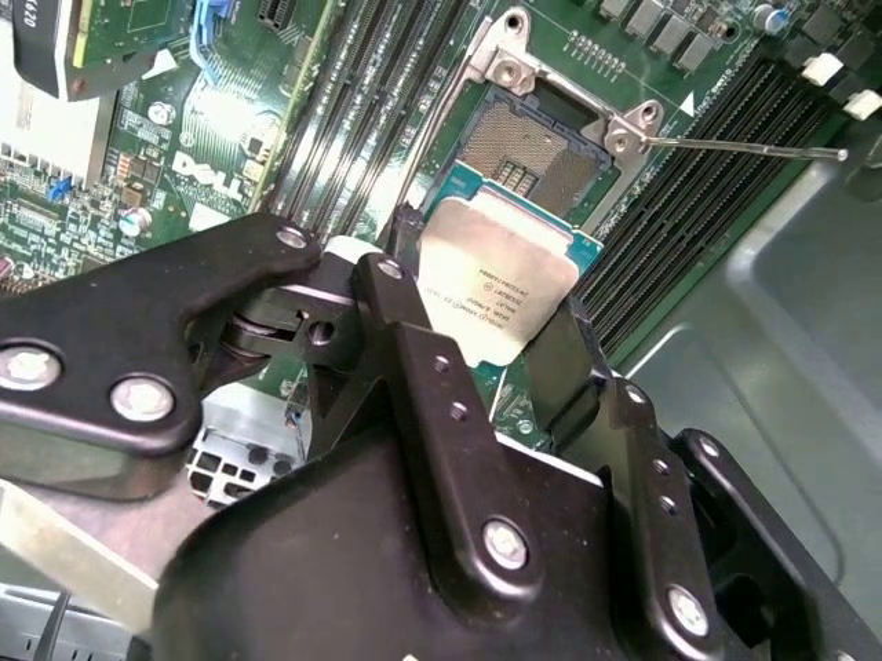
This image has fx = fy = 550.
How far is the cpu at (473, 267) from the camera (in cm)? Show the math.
Physical size ≈ 4.2 cm
Opposite edges: (420, 237), (551, 313)
Size in the image = √((551 − 420)² + (313 − 237)²) = 151 px
Distance from the camera = focal length × physical size / size in the image = 550 × 4.2 / 151 = 15.3 cm
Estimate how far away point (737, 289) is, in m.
0.21
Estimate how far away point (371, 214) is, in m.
0.21
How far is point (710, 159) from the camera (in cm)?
19.4
